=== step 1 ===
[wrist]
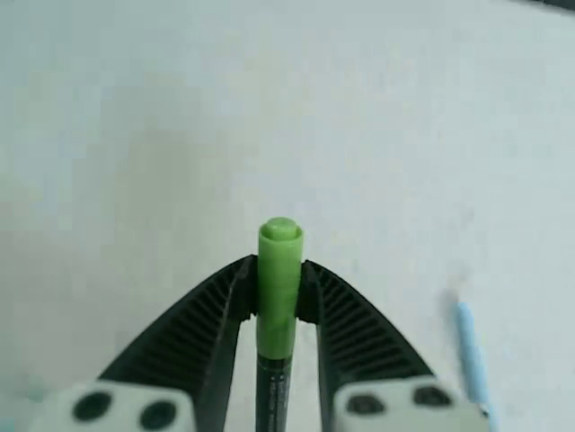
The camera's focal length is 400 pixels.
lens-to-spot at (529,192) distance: 30.8 centimetres
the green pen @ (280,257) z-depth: 12.1 centimetres
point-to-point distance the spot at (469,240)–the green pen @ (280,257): 22.7 centimetres
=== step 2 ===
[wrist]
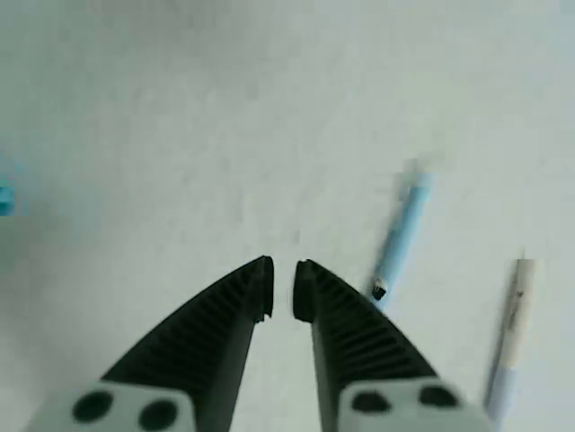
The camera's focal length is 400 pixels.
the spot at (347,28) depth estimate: 23.8 centimetres
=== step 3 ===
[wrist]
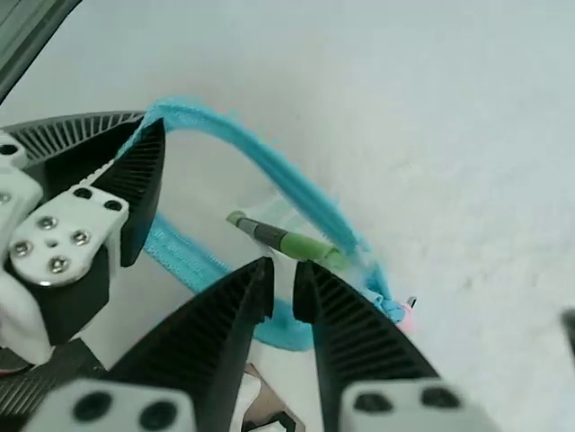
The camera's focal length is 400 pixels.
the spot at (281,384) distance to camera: 32.5 centimetres
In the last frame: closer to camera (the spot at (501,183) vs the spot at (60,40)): The spot at (501,183)
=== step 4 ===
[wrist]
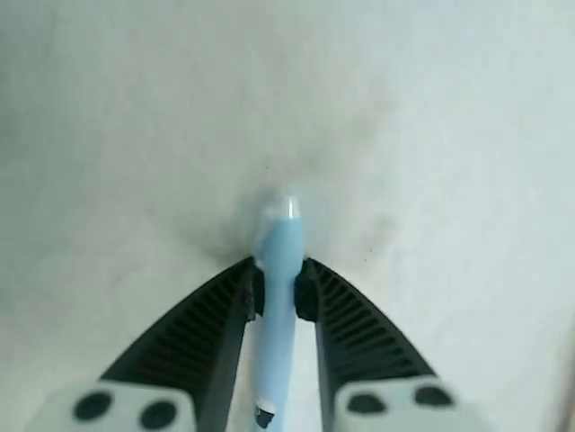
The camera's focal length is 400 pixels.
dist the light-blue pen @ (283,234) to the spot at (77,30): 7.7 centimetres
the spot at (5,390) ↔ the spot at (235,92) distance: 14.3 centimetres
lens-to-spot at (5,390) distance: 15.2 centimetres
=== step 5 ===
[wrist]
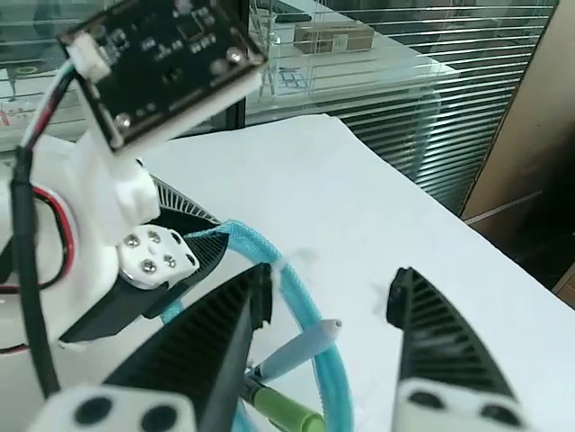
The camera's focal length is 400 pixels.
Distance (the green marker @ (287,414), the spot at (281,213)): 35.5 centimetres
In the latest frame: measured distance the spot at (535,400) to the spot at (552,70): 90.5 centimetres
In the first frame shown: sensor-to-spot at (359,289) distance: 30.3 centimetres
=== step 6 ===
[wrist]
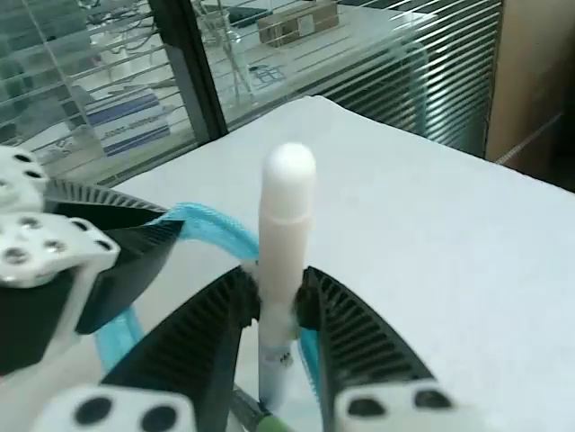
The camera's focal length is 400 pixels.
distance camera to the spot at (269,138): 61.8 centimetres
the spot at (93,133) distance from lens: 62.4 centimetres
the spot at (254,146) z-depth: 60.7 centimetres
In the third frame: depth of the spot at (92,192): 14.0 centimetres
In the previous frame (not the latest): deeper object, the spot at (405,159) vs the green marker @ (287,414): The spot at (405,159)
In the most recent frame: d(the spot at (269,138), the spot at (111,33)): 26.5 centimetres
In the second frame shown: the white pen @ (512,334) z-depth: 27.8 centimetres
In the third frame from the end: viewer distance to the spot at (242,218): 12.4 centimetres
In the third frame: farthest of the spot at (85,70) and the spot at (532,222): The spot at (85,70)
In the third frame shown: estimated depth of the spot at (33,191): 12.6 centimetres
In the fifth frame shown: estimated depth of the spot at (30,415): 31.4 centimetres
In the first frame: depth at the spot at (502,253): 30.1 centimetres
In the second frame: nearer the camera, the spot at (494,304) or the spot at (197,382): The spot at (197,382)
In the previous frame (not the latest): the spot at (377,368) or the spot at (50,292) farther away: The spot at (377,368)
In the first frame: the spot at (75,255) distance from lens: 32.1 centimetres
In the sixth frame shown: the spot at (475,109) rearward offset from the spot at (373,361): 94.1 centimetres
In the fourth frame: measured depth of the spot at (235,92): 10.7 centimetres
